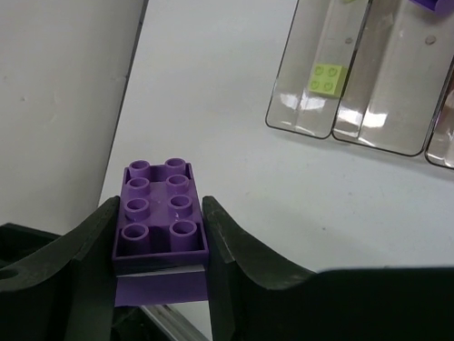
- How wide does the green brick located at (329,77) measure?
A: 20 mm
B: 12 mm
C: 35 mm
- C
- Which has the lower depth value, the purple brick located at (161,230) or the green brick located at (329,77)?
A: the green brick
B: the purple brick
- B
